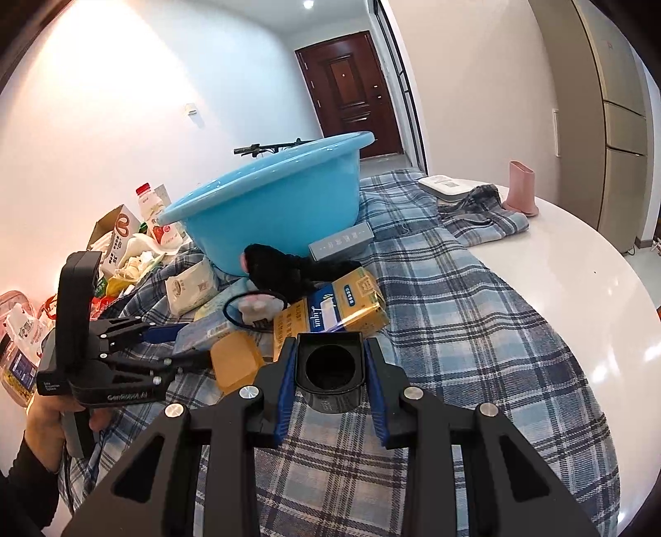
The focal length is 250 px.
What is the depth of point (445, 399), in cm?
13.1
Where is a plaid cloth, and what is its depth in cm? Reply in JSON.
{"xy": [474, 330], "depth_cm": 16.2}
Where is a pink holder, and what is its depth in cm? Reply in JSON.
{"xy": [522, 190], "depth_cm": 23.8}
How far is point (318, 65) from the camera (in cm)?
281.7
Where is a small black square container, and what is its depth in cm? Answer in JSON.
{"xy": [330, 371], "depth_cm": 11.7}
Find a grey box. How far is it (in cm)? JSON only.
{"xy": [340, 244], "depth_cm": 24.1}
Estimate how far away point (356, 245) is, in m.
0.247
